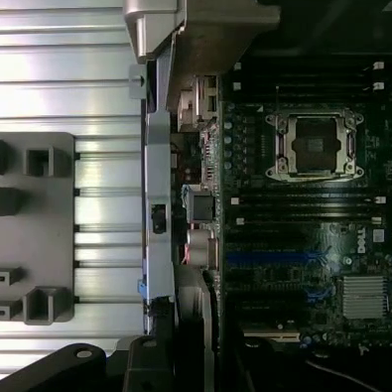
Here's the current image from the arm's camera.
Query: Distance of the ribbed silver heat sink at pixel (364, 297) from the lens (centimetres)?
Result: It's roughly 40.1 cm from the lens.
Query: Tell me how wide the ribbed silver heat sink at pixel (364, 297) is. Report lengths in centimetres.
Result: Probably around 4.5 cm.
